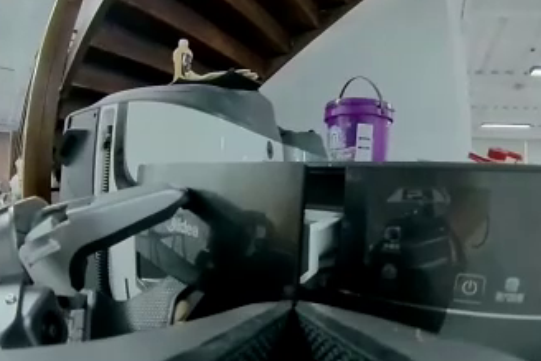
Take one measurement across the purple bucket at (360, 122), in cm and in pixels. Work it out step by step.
Actual size: about 15.2 cm
Edge pixels: (325, 118), (391, 118)
Size in the image = 391 - 325 = 66 px
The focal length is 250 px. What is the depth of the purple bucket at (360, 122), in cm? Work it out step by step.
Distance = focal length * actual size / size in the image = 250 * 15.2 / 66 = 57.6 cm
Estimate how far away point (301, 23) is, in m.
1.609
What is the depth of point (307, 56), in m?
1.751
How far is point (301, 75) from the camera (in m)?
1.780
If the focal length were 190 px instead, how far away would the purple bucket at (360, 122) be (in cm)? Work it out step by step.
Distance = focal length * actual size / size in the image = 190 * 15.2 / 66 = 43.8 cm
